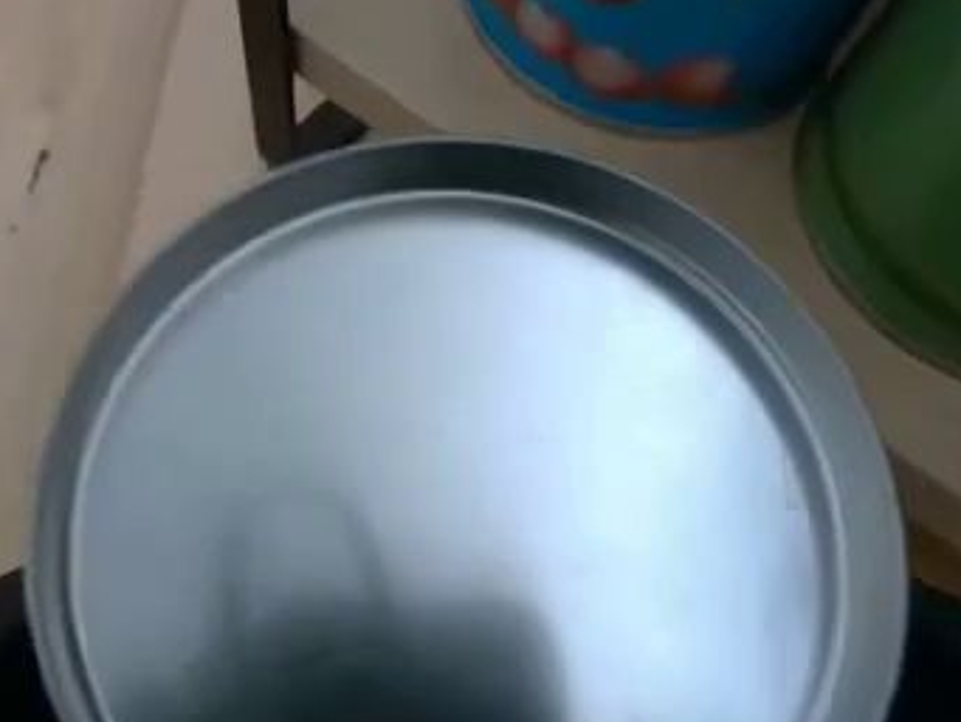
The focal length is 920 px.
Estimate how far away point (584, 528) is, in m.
0.076
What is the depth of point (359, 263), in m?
0.082
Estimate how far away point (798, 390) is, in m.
0.078
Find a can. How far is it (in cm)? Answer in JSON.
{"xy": [666, 12], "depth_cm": 12.4}
